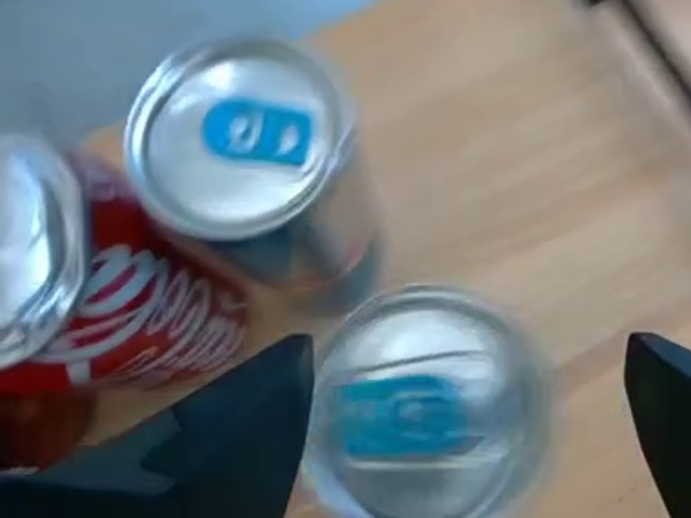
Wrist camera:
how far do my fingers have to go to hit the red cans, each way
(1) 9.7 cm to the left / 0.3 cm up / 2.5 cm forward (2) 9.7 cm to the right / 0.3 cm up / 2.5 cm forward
1
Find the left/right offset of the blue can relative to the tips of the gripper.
0.9 cm to the left
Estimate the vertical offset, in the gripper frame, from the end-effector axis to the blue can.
1.5 cm down
